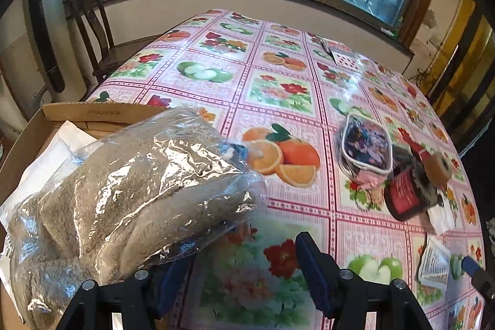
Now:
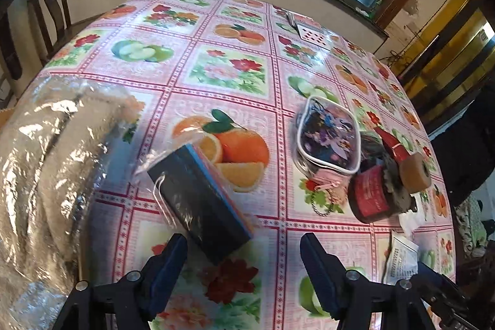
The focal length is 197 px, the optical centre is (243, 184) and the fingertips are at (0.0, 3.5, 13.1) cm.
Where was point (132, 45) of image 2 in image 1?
[194, 66]
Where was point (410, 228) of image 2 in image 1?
[441, 231]
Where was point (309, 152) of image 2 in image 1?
[352, 156]
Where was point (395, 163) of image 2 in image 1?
[421, 164]
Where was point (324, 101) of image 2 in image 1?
[360, 117]
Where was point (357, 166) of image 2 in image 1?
[390, 167]
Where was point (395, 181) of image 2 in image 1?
[422, 179]
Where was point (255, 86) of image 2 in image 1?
[304, 106]
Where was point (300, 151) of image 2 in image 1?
[344, 155]
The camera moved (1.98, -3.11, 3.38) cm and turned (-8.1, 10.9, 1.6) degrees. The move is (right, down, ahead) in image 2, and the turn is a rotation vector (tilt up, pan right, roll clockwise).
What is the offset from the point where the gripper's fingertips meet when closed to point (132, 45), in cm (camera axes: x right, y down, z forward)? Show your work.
In image 1: (194, 66)
Lens distortion: too large to triangulate
Estimated depth ≈ 17.7 cm
Right of the camera ≈ -14.5 cm
Down from the camera ≈ -18.2 cm
Offset = (right, down, depth) - fingertips = (-14.5, -18.2, 17.7) - (0.0, 3.5, 13.1) = (-14.5, -21.7, 4.6) cm
Is that point where the fingertips would close? no
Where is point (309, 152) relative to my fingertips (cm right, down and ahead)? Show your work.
In image 1: (352, 156)
Lens distortion: too large to triangulate
Estimated depth ≈ 16.2 cm
Right of the camera ≈ 5.7 cm
Down from the camera ≈ -2.8 cm
Offset = (right, down, depth) - fingertips = (5.7, -2.8, 16.2) - (0.0, 3.5, 13.1) = (5.7, -6.3, 3.1) cm
Is that point where the fingertips would close? no
